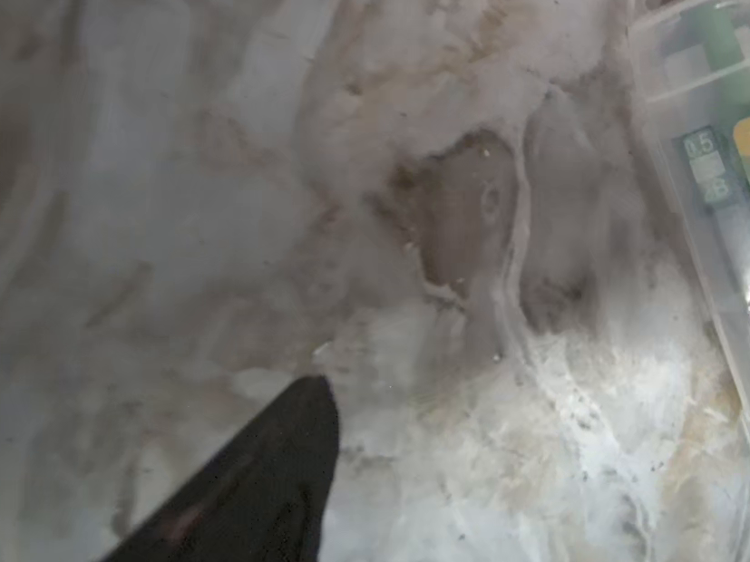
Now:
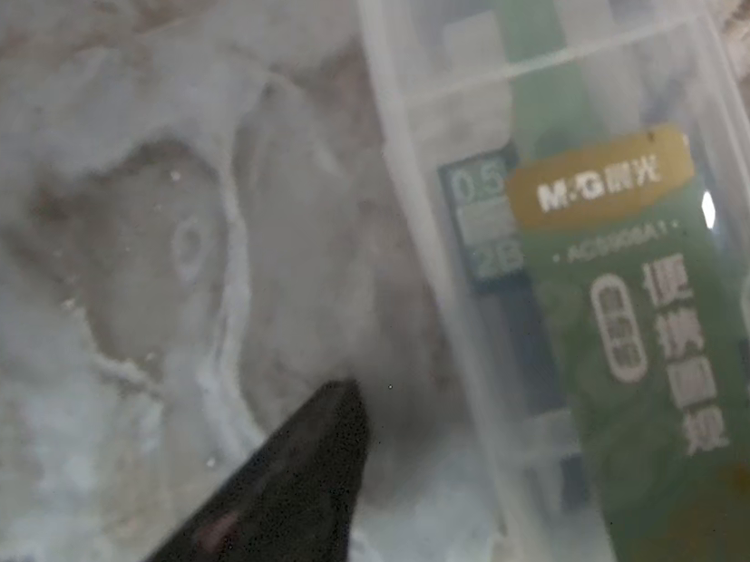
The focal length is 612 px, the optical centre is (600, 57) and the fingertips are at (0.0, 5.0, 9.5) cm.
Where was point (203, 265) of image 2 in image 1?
[500, 213]
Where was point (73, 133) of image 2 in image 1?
[424, 128]
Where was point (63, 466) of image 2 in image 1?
[393, 369]
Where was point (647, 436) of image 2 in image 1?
out of view
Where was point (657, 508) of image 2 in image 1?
out of view
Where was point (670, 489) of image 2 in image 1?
out of view
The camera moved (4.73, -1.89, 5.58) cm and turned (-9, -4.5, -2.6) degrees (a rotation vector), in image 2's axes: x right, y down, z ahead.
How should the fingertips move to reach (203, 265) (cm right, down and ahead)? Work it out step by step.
In image 1: (500, 213)
Lens distortion: small
With the camera's turn undone = (500, 213) rotated by (9, 4.5, 2.6) degrees = (546, 109)
Parallax in x = 546 − 203 = 343 px
Pixels from centre = 546 − 600 = -54 px
Depth = (focal length × move right − pixels from centre × move ahead) / parallax = (612 × 4.73 − (-54) × 5.58) / 343 = (2894.76 − (-301.32)) / 343 = 3196.08 / 343 = 9.3 cm
Right of the camera ≈ -6.0 cm
Down from the camera ≈ 2.9 cm
Offset = (right, down, depth) − fingertips = (-6.0, 2.9, 9.3) − (0.0, 5.0, 9.5) = (-6.0, -2.1, -0.2) cm
Between the fingers? no
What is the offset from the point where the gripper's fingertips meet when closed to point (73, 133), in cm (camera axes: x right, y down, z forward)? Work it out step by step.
In image 1: (424, 128)
Lens distortion: small
With the camera's turn undone = (424, 128) rotated by (9, 4.5, 2.6) degrees = (475, 24)
Parallax in x = 475 − 73 = 402 px
Pixels from centre = 475 − 600 = -125 px
Depth = (focal length × move right − pixels from centre × move ahead) / parallax = (612 × 4.73 − (-125) × 5.58) / 402 = (2894.76 − (-697.5)) / 402 = 3592.26 / 402 = 8.9 cm
Right of the camera = (x − centre x) × depth / focal length = (73 − 600) × 8.9 / 612 = -7.7 cm
Down from the camera = (y − centre y) × depth / focal length = (133 − 57) × 8.9 / 612 = 1.1 cm
Offset = (right, down, depth) − fingertips = (-7.7, 1.1, 8.9) − (0.0, 5.0, 9.5) = (-7.7, -3.9, -0.6) cm
Between the fingers? no
